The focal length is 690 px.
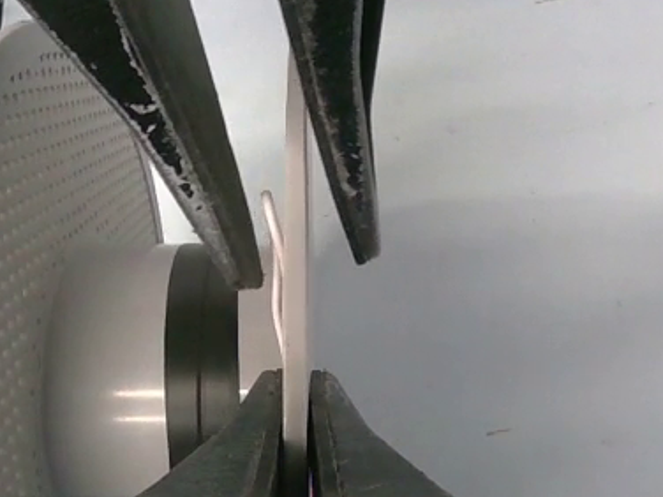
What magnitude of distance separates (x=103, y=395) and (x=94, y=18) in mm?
89

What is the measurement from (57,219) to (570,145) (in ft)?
0.857

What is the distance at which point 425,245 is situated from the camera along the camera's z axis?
1.074 feet

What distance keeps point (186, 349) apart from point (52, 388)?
0.032 m

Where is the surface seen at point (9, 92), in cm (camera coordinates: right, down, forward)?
(-7.0, -3.4, 15.1)

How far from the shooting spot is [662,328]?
0.994ft

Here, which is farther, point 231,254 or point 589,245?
point 589,245

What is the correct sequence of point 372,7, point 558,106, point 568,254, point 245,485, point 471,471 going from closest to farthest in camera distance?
point 245,485, point 372,7, point 471,471, point 568,254, point 558,106

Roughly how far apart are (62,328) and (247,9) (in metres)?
0.284

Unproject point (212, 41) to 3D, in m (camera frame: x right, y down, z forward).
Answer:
(-0.067, -0.114, 0.392)

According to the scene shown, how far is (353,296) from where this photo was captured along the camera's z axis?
1.043 feet

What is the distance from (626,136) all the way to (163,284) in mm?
264

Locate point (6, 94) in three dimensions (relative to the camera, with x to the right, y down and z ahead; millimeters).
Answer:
(-71, -33, 149)

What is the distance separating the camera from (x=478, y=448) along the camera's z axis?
284 millimetres

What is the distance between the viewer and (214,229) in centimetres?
12.7

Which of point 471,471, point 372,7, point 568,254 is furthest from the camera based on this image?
point 568,254

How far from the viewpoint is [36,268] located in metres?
0.156

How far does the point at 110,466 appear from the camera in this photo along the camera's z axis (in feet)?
0.518

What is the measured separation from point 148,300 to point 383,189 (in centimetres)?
19.2

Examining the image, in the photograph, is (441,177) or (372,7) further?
(441,177)

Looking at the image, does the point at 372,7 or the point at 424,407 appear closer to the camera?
the point at 372,7

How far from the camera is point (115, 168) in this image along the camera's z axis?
0.656 feet

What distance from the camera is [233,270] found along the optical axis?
0.135 metres
